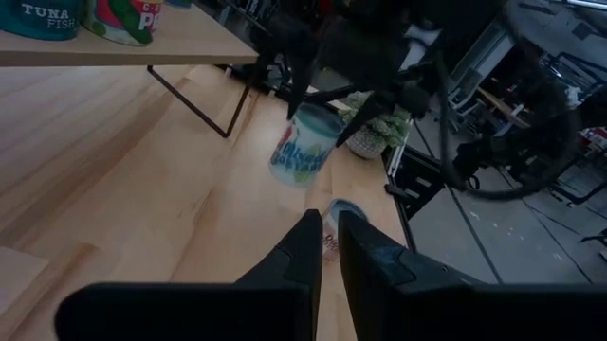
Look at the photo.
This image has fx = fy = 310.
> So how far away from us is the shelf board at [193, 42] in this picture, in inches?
Around 13.7 in.
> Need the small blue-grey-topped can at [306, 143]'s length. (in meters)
Probably 0.103 m.
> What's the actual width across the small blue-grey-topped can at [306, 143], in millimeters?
56 mm wide.
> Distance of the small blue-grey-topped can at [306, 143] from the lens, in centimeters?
The small blue-grey-topped can at [306, 143] sits about 34.2 cm away.
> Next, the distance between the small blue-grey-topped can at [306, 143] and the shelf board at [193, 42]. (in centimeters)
About 17.4 cm apart.
